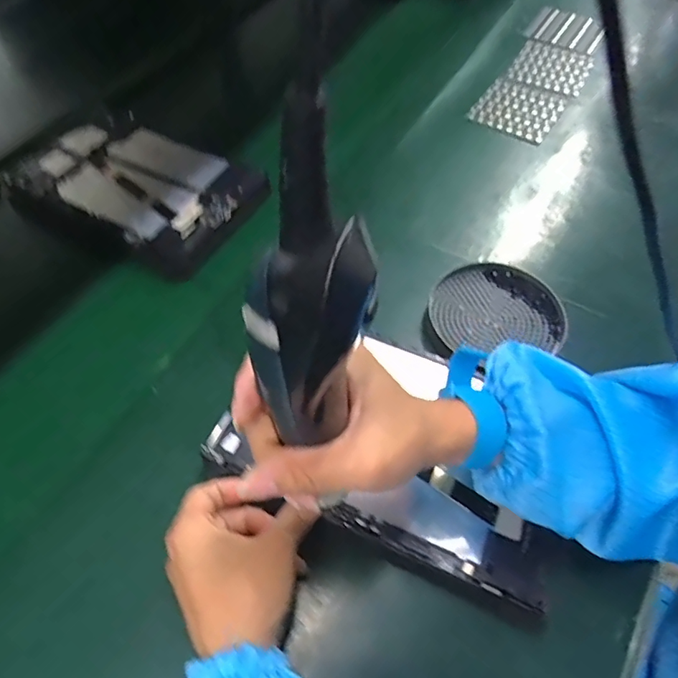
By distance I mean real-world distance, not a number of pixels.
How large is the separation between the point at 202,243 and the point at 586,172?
40.3cm

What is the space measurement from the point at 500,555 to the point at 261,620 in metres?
0.156

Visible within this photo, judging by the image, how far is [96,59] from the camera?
3.797ft

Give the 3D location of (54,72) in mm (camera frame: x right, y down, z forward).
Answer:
(-633, -589, 1152)

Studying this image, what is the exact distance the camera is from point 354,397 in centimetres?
22.9

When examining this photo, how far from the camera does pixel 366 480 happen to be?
0.220 meters

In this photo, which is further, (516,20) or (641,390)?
(516,20)

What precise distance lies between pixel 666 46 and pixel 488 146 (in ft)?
0.994

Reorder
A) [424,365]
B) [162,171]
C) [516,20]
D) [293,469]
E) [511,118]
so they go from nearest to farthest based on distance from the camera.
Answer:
1. [293,469]
2. [424,365]
3. [162,171]
4. [511,118]
5. [516,20]

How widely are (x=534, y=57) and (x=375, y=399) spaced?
63.8 centimetres

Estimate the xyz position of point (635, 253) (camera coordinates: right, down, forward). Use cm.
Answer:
(27.4, -7.8, 48.7)

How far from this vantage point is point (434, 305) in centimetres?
44.4

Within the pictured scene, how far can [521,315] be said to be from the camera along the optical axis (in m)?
0.452

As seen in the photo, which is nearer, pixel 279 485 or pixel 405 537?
pixel 279 485

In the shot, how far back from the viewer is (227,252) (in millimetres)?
495

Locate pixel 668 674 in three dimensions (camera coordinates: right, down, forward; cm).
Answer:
(21.6, 22.1, 33.4)

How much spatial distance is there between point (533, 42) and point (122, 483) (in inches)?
28.72

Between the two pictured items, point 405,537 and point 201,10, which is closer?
point 405,537

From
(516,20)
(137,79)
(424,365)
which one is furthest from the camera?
(137,79)

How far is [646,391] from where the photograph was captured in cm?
32.2

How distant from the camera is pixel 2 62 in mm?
1091

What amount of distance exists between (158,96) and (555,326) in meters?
1.144

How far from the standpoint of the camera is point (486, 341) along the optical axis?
436 mm
